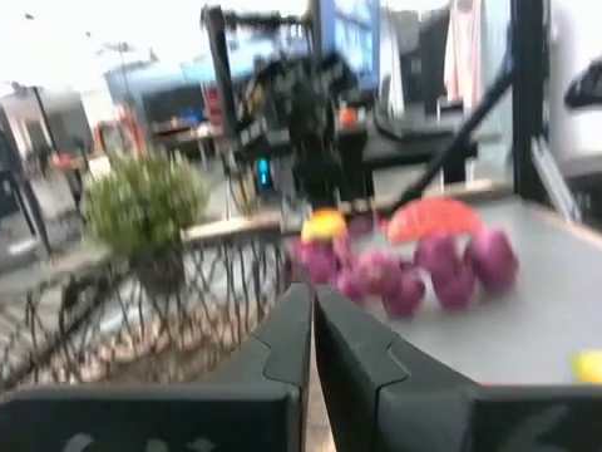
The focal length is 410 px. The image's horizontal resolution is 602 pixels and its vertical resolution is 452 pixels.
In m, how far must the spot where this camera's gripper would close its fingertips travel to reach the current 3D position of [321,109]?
0.576

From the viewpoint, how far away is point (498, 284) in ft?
1.266

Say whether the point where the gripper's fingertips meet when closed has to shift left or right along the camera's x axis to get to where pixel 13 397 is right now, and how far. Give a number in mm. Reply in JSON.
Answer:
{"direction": "left", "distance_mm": 28}

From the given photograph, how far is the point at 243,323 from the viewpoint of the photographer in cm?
39.1

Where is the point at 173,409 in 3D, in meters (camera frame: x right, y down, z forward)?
(-0.011, 0.016, 0.034)

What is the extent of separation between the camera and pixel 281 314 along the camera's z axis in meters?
0.085

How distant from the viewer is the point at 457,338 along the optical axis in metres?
0.334

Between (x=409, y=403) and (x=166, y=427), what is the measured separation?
2.9cm

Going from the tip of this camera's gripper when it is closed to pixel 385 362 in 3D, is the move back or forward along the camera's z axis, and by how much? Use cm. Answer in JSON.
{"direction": "back", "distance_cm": 4.4}

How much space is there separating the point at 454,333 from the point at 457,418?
328 millimetres

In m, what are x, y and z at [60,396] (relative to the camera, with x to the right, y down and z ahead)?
(-0.021, 0.015, 0.033)

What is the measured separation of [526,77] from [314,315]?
2.375 feet

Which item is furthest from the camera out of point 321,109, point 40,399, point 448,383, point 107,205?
point 321,109

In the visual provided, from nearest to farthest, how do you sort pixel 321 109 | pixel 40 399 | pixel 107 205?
pixel 40 399 → pixel 107 205 → pixel 321 109

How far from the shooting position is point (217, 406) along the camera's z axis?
3.5 cm

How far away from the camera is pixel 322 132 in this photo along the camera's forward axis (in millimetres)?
670

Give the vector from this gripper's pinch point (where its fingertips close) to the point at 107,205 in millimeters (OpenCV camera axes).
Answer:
(-273, -49, 438)

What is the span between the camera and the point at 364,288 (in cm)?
40.6

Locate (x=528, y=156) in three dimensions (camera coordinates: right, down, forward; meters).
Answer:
(0.376, -0.115, 0.696)

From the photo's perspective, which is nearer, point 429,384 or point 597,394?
point 597,394

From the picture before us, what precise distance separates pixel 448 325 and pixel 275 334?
31.0 centimetres

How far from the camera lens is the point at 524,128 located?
0.694 metres

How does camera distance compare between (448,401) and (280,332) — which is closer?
(448,401)

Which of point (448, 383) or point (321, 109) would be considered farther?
point (321, 109)

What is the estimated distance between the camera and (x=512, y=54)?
2.167 feet

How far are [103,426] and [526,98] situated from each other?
781mm
